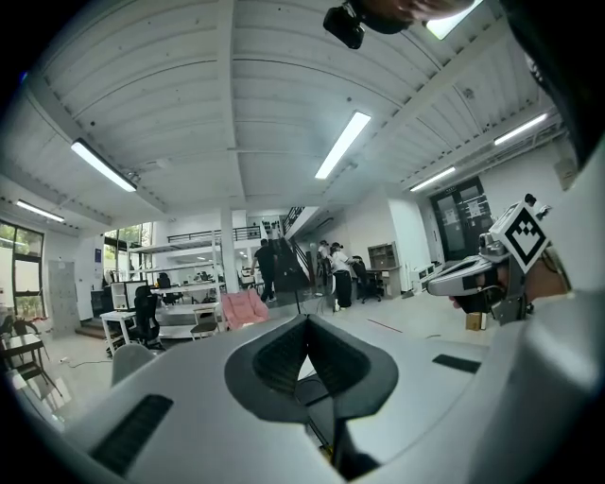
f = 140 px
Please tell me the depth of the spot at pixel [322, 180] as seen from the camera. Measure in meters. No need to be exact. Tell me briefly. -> Around 3.0 meters.
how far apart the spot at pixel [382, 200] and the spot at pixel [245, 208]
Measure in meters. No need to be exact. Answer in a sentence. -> I get 3.4 meters.
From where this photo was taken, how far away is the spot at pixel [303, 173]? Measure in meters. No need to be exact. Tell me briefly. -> 2.6 meters from the camera.
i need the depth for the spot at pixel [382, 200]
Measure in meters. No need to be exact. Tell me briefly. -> Maybe 3.4 meters.
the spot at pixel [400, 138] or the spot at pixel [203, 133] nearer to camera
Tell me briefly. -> Going with the spot at pixel [203, 133].
